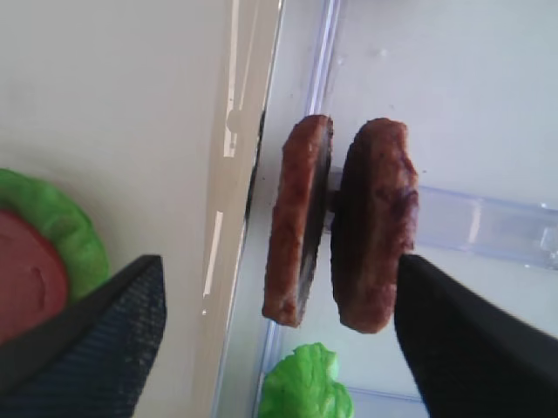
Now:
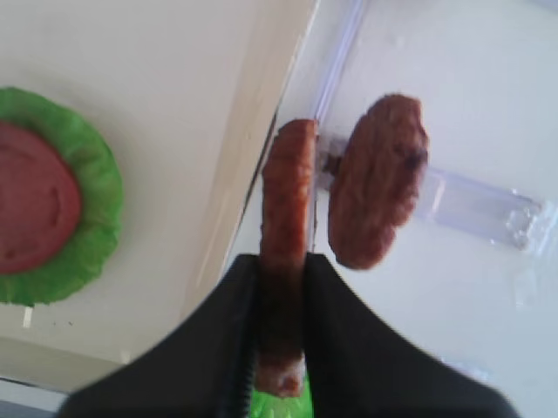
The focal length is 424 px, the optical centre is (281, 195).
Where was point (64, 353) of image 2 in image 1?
out of view
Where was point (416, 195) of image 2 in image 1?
[410, 245]
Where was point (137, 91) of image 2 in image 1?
[114, 152]
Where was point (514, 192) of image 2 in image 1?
[544, 206]
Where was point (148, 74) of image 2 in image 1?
[123, 133]
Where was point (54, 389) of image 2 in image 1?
out of view
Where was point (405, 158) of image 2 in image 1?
[391, 204]
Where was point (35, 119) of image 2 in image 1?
[10, 198]
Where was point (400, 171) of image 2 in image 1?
[388, 220]
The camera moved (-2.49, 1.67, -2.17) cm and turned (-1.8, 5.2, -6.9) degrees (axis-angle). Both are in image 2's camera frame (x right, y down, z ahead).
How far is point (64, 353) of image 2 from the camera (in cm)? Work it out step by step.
Same point in image 1: out of view, so can't triangulate
Depth by eye ~ 26.8 cm
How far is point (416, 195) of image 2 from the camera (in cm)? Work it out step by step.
Same point in image 1: (410, 245)
Lens distortion: small
Corrected for the turn = (410, 245) rotated by (1.8, -5.2, 6.9) degrees = (363, 243)
Parallax in x = 363 - 416 = -53 px
Pixels from centre = 363 - 281 = 82 px
Depth = (focal length * move right - pixels from centre * move ahead) / parallax = (424 * (-2.49) - 82 * (-2.17)) / (-53) = (-1055.76 - (-177.94)) / (-53) = -877.82 / (-53) = 16.6 cm
